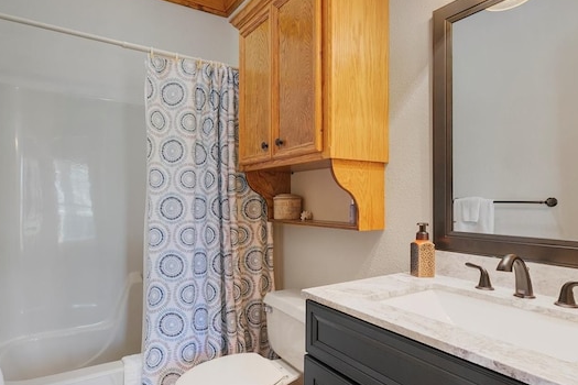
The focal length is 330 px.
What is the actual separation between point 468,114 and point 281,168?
3.07 feet

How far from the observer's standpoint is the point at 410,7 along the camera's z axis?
1354 mm

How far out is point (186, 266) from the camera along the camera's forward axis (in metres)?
1.68

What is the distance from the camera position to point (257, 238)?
6.34ft

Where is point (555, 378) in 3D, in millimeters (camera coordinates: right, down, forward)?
(412, 290, 523)

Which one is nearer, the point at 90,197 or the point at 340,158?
the point at 340,158

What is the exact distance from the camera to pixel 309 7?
1.33m

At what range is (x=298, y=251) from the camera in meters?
1.96

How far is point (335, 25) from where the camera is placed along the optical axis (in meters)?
1.26

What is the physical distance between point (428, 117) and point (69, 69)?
211 centimetres

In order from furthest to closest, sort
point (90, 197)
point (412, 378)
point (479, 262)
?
point (90, 197), point (479, 262), point (412, 378)

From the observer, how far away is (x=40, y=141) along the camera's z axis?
198 centimetres

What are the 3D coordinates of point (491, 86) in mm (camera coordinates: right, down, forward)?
(667, -349, 1143)

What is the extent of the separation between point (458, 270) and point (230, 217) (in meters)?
1.12

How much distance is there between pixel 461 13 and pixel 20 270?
2.55 m

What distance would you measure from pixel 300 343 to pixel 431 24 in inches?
54.1

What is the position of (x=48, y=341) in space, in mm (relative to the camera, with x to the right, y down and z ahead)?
(-1483, 921, 1940)

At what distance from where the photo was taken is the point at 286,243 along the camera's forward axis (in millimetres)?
2076

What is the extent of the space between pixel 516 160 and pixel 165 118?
1503 mm

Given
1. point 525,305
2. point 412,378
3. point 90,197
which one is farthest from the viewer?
point 90,197

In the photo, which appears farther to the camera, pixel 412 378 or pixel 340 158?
pixel 340 158

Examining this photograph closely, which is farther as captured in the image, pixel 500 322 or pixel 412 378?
pixel 500 322

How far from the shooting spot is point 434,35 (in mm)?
1266
